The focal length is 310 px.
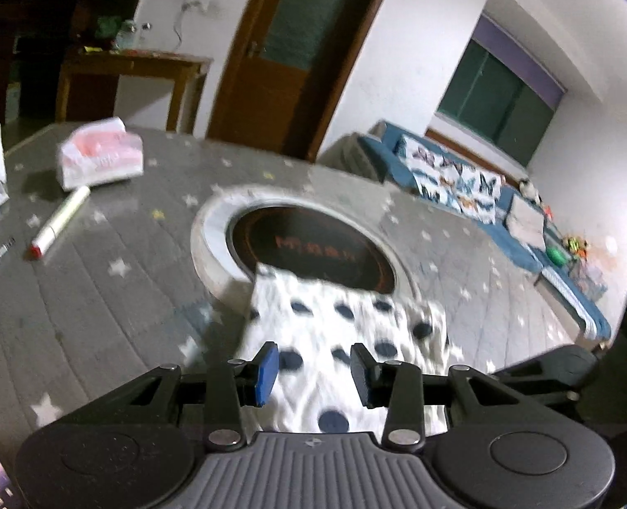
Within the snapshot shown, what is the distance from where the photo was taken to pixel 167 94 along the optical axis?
182.9 cm

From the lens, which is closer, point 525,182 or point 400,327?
point 400,327

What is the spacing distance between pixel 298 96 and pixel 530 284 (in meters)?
2.17

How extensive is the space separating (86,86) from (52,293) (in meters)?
2.44

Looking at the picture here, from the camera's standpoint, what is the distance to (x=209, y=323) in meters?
0.24

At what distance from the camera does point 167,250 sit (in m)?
0.29

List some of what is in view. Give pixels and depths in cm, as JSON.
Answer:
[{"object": "round inset hotplate", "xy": [313, 249], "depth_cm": 40.0}, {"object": "white marker", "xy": [58, 224], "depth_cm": 24.3}, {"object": "tissue pack", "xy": [100, 158], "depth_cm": 30.4}]

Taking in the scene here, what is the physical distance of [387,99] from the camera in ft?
6.89

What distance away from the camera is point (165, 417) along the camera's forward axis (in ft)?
0.20

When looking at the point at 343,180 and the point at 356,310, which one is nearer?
the point at 356,310

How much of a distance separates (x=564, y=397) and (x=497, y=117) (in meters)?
3.81

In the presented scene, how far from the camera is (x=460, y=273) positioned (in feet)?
1.66

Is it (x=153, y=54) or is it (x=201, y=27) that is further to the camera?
(x=201, y=27)

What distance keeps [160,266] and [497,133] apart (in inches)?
152.43

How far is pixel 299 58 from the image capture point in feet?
6.69

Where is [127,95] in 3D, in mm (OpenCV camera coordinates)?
(-1360, -1203, 1748)

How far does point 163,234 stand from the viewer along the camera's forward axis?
314 millimetres

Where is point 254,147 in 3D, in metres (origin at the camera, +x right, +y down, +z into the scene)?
(-0.481, -0.886, 2.404)
